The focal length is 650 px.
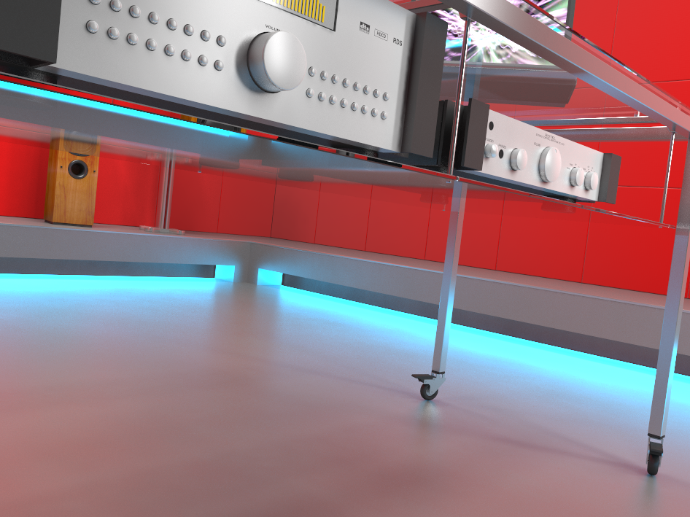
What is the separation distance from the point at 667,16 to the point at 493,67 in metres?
2.56

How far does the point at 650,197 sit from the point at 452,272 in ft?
6.31

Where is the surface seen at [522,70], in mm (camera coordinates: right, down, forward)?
(277, -294, 1010)

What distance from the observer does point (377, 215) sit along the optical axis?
4.27 metres

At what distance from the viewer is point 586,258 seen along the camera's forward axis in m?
3.29

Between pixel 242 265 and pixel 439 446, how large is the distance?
8.98ft

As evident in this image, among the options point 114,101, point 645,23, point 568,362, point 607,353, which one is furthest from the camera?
point 645,23

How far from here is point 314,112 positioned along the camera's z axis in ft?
1.89

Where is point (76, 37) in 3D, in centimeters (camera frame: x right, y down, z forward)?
(-18, -14, 42)

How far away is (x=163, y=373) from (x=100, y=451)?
0.54m

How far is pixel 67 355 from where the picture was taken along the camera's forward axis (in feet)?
5.49

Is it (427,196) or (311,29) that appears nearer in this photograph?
(311,29)

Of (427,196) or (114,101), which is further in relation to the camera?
(427,196)

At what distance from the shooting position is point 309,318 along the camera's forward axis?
2.77m

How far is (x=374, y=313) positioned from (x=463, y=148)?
2.44 m

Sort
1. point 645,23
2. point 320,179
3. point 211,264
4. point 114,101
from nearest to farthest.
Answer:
point 114,101 → point 320,179 → point 645,23 → point 211,264

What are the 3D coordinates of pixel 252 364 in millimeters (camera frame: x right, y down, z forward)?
(-258, 295, 1805)

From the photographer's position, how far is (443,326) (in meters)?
1.61

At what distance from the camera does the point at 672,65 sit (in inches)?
119

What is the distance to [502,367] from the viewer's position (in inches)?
84.6

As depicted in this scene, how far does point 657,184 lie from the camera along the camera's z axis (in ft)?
10.0

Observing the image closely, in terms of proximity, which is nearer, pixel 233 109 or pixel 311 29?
pixel 233 109

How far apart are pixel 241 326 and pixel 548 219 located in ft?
6.08
